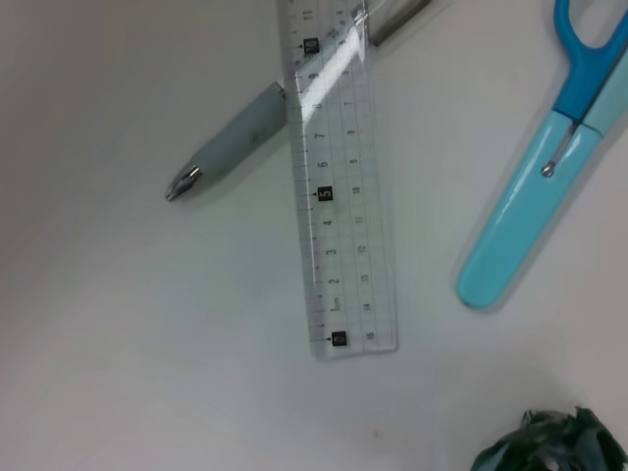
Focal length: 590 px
**Distance between the pen seen at <230, 142> and the ruler seen at <340, 186> please
I need it in inches.**
Around 1.6 inches

**Is distance camera to the pen seen at <230, 142> smaller than 10 inches? Write 1 for yes and 0 for no.**
1

**How far back from the lens is the point at <50, 243>? I need it in inches.**
Around 8.6 inches

**Where along the depth axis is the ruler seen at <340, 186>, counting from the camera? I need it in inches.**
Around 8.0 inches

**Measure how far the point at <319, 144> and the point at <282, 213> are from each other. I need it in inches.**
Around 1.1 inches

**Does the point at <556, 264> lie beyond 5 inches of the camera? Write 1 for yes and 0 for no.**
1

**If you stretched a string from the point at <565, 78> straight to the point at <157, 127>, how long would it be? I need it in inches.**
Around 5.6 inches

**Checking: how far is the point at <465, 309> from my camera right now? I need it in inches.**
Around 7.8 inches

